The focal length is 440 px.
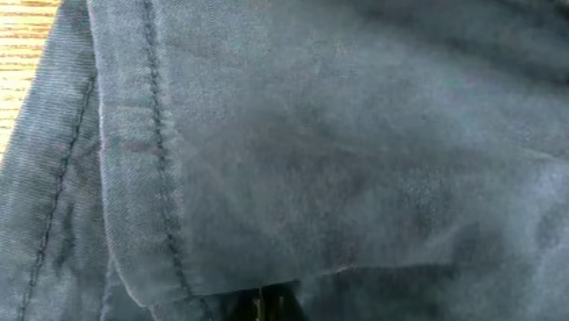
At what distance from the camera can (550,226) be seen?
130mm

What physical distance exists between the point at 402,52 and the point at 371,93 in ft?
0.06

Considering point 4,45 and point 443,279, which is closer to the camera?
point 4,45

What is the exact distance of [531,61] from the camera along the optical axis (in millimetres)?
141

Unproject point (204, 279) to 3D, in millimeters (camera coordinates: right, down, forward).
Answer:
(-17, 25, 92)

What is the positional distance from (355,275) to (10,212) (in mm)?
77

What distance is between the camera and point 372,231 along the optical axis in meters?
0.11

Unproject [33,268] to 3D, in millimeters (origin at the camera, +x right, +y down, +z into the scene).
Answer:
(-50, 21, 86)

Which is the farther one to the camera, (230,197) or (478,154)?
(478,154)

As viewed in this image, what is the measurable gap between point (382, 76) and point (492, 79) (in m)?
0.04

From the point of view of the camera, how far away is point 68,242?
89 millimetres

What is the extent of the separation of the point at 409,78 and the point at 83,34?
83 mm

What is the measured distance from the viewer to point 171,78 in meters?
0.10

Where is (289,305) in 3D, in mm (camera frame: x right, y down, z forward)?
(1, 27, 81)

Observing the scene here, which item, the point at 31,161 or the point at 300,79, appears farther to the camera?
the point at 300,79

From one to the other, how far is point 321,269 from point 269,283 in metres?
0.01

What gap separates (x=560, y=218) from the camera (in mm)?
131

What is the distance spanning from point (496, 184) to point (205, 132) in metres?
0.08

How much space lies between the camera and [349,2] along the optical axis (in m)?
0.12

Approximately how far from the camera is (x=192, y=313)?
0.09 m

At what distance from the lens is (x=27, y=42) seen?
90 millimetres
